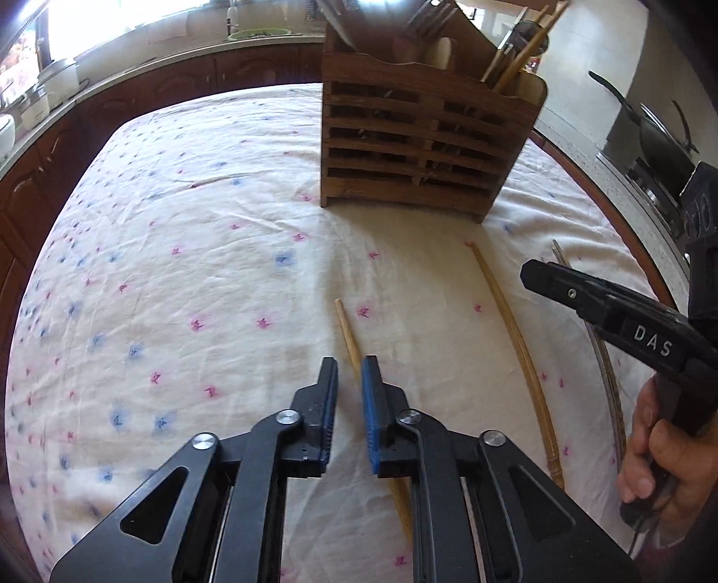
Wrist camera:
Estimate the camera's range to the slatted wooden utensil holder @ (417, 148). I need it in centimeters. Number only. 16.2
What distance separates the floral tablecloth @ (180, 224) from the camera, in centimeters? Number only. 17.8
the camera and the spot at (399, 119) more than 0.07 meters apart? yep
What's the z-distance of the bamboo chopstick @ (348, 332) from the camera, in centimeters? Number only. 14.7
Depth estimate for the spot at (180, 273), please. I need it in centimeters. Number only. 15.5
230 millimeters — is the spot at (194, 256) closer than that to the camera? yep
